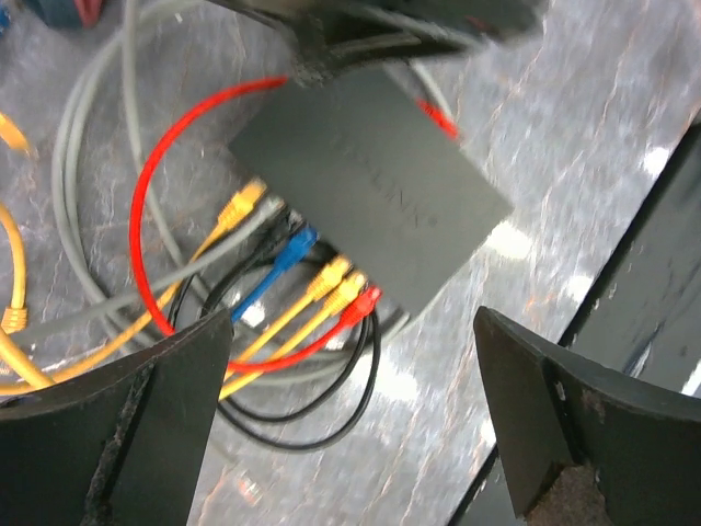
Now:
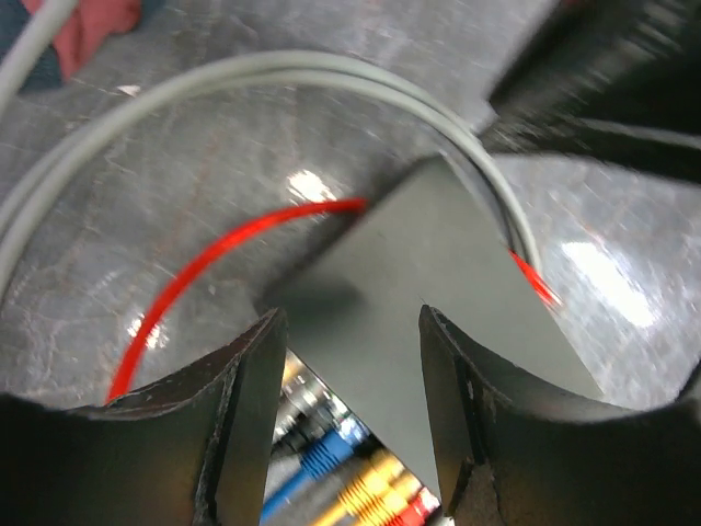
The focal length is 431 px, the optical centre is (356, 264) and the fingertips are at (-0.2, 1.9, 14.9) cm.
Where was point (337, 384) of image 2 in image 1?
[296, 202]
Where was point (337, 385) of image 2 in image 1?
[296, 202]
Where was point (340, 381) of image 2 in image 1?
[298, 200]
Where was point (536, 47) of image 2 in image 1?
out of view
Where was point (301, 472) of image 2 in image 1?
[275, 269]
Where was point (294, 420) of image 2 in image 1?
[263, 231]
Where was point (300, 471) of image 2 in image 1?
[274, 268]
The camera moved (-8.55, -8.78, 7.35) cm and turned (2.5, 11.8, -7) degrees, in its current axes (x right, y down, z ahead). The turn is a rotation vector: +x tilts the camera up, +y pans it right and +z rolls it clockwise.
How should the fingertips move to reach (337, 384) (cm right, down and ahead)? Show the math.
In image 1: (296, 202)
Lens distortion: small
With the camera's turn undone = (296, 202) rotated by (-2.5, -11.8, 7) degrees = (210, 206)
Parallax in y = 206 - 384 = -178 px
Pixels from centre = 206 - 264 = -58 px
Depth = (focal length * move down - pixels from centre * move ahead) / parallax = (431 * (-8.78) - (-58) * 7.35) / (-178) = (-3784.18 - (-426.3)) / (-178) = -3357.88 / (-178) = 18.9 cm
Right of the camera = (x - centre x) * depth / focal length = (337 - 356) * 18.9 / 431 = -0.8 cm
Down from the camera = (y - centre y) * depth / focal length = (384 - 264) * 18.9 / 431 = 5.3 cm
From the fingertips = (right, down, depth) - fingertips = (-0.8, 5.3, 18.9) - (-0.2, 1.9, 14.9) = (-0.6, 3.4, 4.0) cm
Between the fingers? no
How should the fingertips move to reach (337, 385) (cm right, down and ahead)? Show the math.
In image 1: (296, 202)
Lens distortion: small
With the camera's turn undone = (296, 202) rotated by (-2.5, -11.8, 7) degrees = (210, 206)
Parallax in y = 206 - 385 = -179 px
Pixels from centre = 206 - 264 = -58 px
Depth = (focal length * move down - pixels from centre * move ahead) / parallax = (431 * (-8.78) - (-58) * 7.35) / (-179) = (-3784.18 - (-426.3)) / (-179) = -3357.88 / (-179) = 18.8 cm
Right of the camera = (x - centre x) * depth / focal length = (337 - 356) * 18.8 / 431 = -0.8 cm
Down from the camera = (y - centre y) * depth / focal length = (385 - 264) * 18.8 / 431 = 5.3 cm
From the fingertips = (right, down, depth) - fingertips = (-0.8, 5.3, 18.8) - (-0.2, 1.9, 14.9) = (-0.6, 3.4, 3.9) cm
Between the fingers? no
